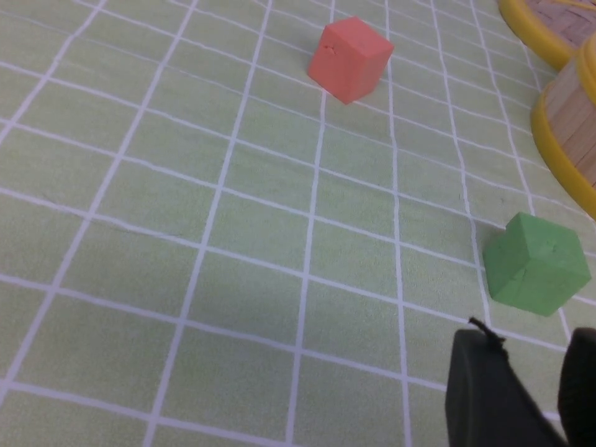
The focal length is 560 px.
Is pixel <94, 56> less than 10 cm from the camera? (yes/no)
No.
What's the depth of pixel <272, 258> in this frame? Answer in centimeters. Reply in plain English.
Maybe 25.7 cm.
Could you estimate how far pixel <458, 155> is from the camera? Answer in centimeters. Reply in plain English.
37.0 cm, roughly.
Compared with pixel <537, 417>, is pixel <400, 311> closer to the camera? (yes/no)
No.
Pixel <95, 274> — depth? Answer in centimeters. Reply in plain English.
It's about 22.2 cm away.
